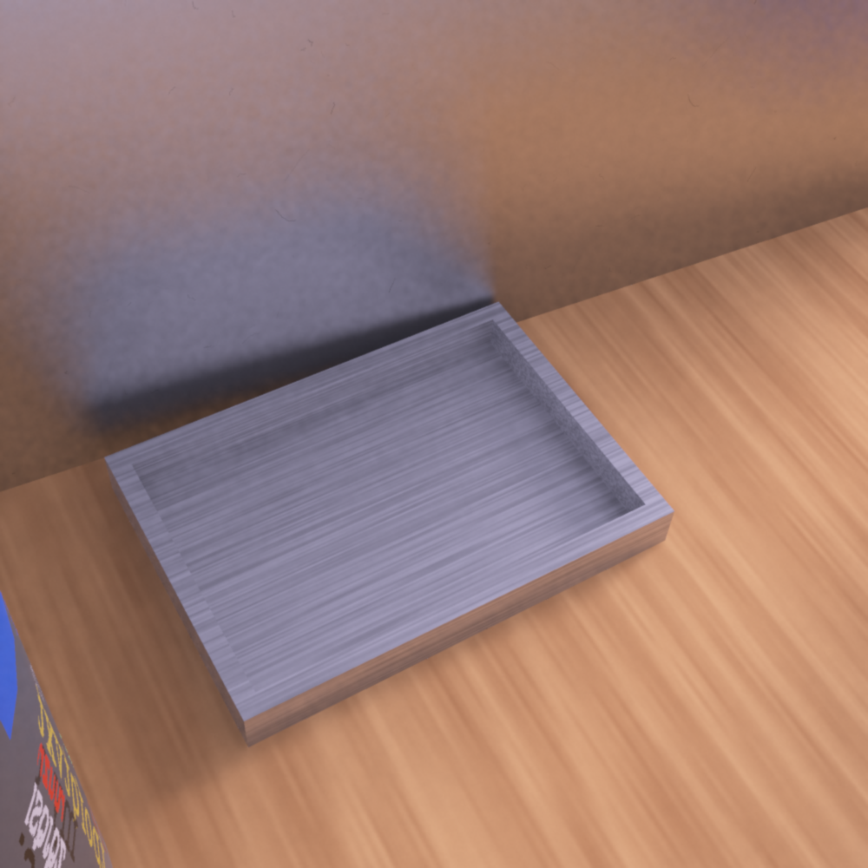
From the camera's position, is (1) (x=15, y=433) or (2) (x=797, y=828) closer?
(2) (x=797, y=828)

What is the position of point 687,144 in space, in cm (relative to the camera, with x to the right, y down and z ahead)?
(6.0, -6.8, 30.1)

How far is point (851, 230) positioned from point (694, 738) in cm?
16.3

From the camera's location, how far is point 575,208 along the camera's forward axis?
30.0 centimetres

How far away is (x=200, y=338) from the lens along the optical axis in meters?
0.276

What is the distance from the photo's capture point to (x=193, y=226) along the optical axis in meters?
0.252

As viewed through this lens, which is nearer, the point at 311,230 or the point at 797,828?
the point at 797,828

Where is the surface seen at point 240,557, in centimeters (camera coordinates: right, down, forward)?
(-4.1, 2.6, 27.1)

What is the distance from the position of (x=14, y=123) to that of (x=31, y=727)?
10.8 centimetres

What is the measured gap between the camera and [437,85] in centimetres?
25.4

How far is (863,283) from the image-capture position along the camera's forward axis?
1.104 feet

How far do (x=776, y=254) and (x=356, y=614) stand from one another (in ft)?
0.517

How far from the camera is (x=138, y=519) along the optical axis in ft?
0.875

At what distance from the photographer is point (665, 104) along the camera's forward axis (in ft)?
0.944

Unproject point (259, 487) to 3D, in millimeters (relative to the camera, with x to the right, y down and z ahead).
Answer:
(-38, 12, 283)

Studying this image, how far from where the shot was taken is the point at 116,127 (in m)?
0.228

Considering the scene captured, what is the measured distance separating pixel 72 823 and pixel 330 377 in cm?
13.3

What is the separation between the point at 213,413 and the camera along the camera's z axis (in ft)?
0.971

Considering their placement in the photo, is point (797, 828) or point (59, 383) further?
point (59, 383)

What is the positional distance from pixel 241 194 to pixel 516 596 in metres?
0.098

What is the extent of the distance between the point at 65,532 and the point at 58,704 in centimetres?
4.1
